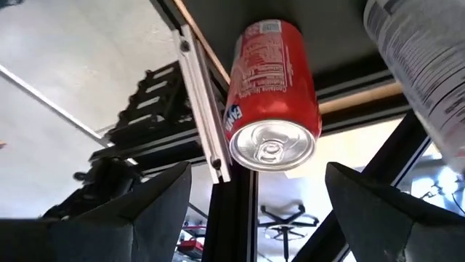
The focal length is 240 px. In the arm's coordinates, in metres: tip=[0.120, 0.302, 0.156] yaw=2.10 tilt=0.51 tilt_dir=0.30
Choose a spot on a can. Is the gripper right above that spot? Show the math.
Can: pixel (272, 113)
Spot straight below the gripper: (264, 102)
Gap right in the picture ~ 0.004 m
Gap up in the picture ~ -0.003 m
Picture right, in the arm's axes = (cos(yaw), sin(yaw)) = (cos(2.10), sin(2.10)) = (-0.505, 0.863)
Picture up, in the arm's axes = (-sin(yaw), cos(yaw)) = (-0.863, -0.505)
Move = gap right * picture right + gap up * picture up = 0.004 * (-0.505, 0.863) + (-0.003) * (-0.863, -0.505) = (0.001, 0.005) m
New position = tip + move = (0.120, 0.302) + (0.001, 0.005) = (0.121, 0.307) m
Distance to move = sqrt(0.001**2 + 0.005**2) = 0.005 m
Lined up (within 0.02 m)? 0.005 < 0.02, so yes
